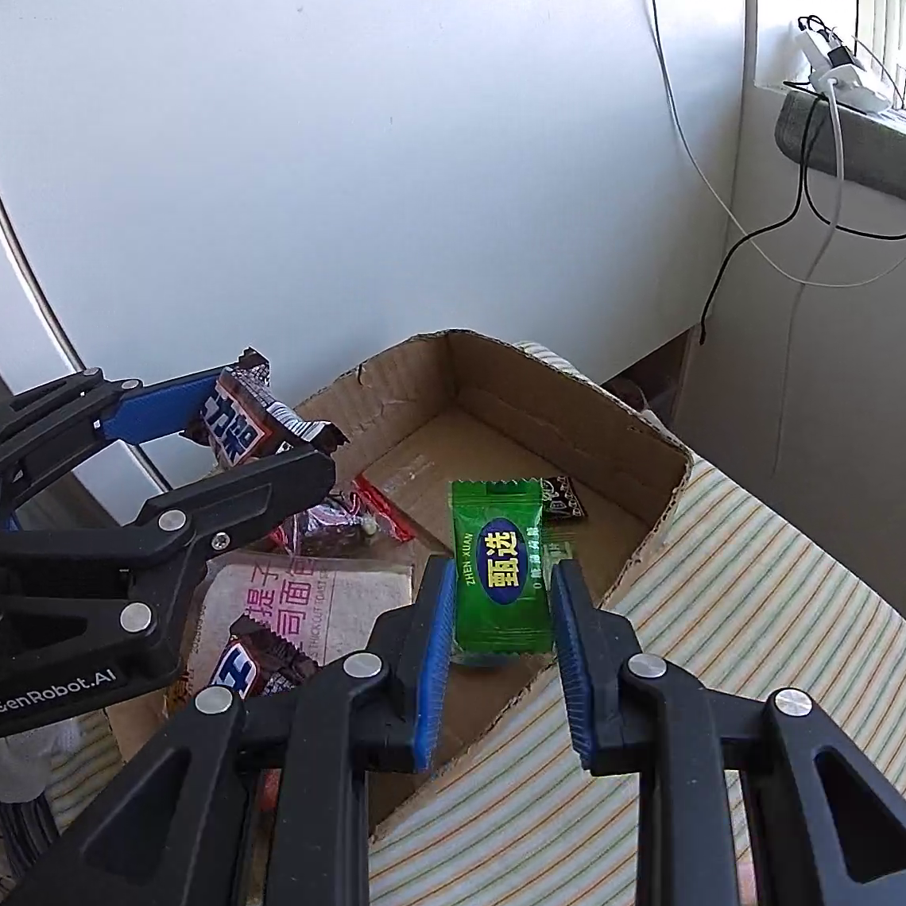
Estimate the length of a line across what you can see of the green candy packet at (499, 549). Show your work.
Real span ≈ 4.6 cm
Endpoints: (498, 482), (503, 653)
Span in pixels = √((503 - 498)² + (653 - 482)²) = 171 px
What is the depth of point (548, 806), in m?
0.160
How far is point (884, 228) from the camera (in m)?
0.322
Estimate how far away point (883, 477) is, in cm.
43.3
